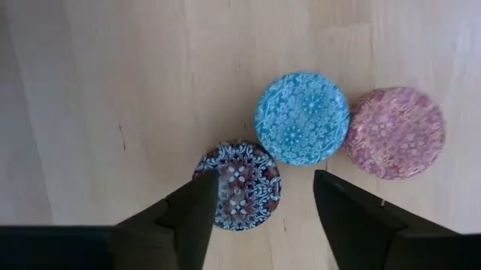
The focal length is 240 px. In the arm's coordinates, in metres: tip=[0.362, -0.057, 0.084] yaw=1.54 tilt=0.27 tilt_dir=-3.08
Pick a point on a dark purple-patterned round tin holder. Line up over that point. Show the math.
Dark purple-patterned round tin holder: at (238, 184)
Where the gripper would land: (260, 161)
Offset right in the image ≈ -0.015 m
Offset up in the image ≈ -0.014 m
Image right, in the arm's axes = (cos(yaw), sin(yaw)) = (cos(1.54), sin(1.54)) = (0.031, 1.000)
Image up, in the arm's axes = (-sin(yaw), cos(yaw)) = (-1.000, 0.031)
Move = offset right * image right + offset up * image up = -0.015 * (0.031, 1.000) + (-0.014) * (-1.000, 0.031) = (0.014, -0.015) m
New position = tip + move = (0.362, -0.057) + (0.014, -0.015) = (0.376, -0.072) m
Length of the move = sqrt(0.014^2 + (-0.015)^2) = 0.021 m
Lined up already (within 0.02 m)? 0.021 >= 0.02, so no
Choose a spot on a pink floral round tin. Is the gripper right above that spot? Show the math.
Pink floral round tin: at (395, 131)
Where the gripper would land: (260, 161)
Offset right in the image ≈ 0.086 m
Offset up in the image ≈ 0.020 m
Image right, in the arm's axes = (cos(yaw), sin(yaw)) = (cos(1.54), sin(1.54)) = (0.031, 1.000)
Image up, in the arm's axes = (-sin(yaw), cos(yaw)) = (-1.000, 0.031)
Move = offset right * image right + offset up * image up = 0.086 * (0.031, 1.000) + 0.020 * (-1.000, 0.031) = (-0.017, 0.087) m
New position = tip + move = (0.362, -0.057) + (-0.017, 0.087) = (0.345, 0.030) m
Length of the move = sqrt((-0.017)^2 + 0.087^2) = 0.089 m
Lined up (within 0.02 m)? 0.089 >= 0.02, so no
